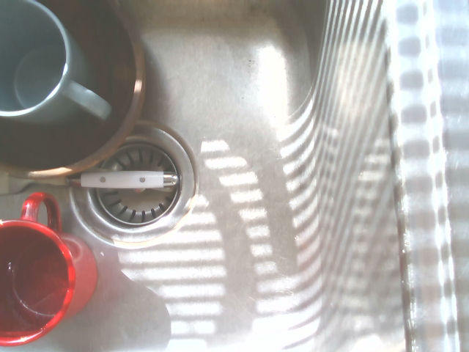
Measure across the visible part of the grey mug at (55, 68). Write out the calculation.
Physical span: about 7.9 cm
Opposite edges: (55, 16), (55, 122)
Span in pixels = 122 - 16 = 106 px
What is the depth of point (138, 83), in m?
0.37
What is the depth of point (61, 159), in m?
0.39
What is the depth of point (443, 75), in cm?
21.3
